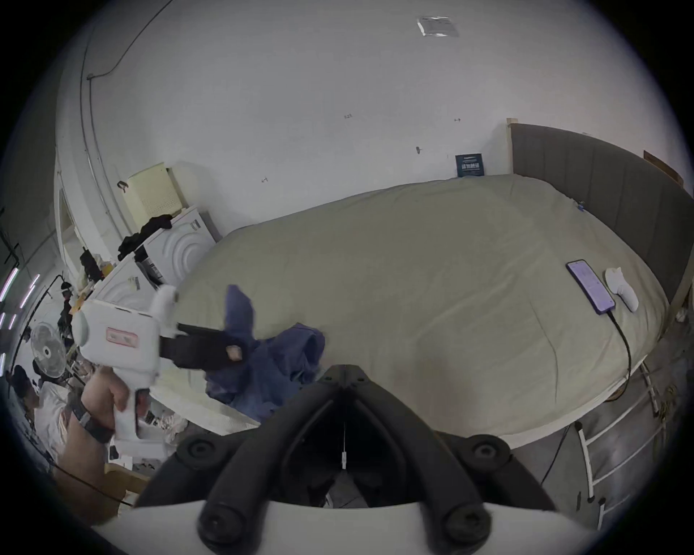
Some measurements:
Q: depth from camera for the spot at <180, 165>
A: Around 111.8 cm.
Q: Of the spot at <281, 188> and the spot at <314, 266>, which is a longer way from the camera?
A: That's the spot at <281, 188>.
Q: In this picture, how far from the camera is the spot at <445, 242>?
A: Roughly 51.2 cm from the viewpoint.
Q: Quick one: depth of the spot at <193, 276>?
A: Its depth is about 91.7 cm.
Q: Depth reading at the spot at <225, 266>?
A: It's about 85.3 cm away.
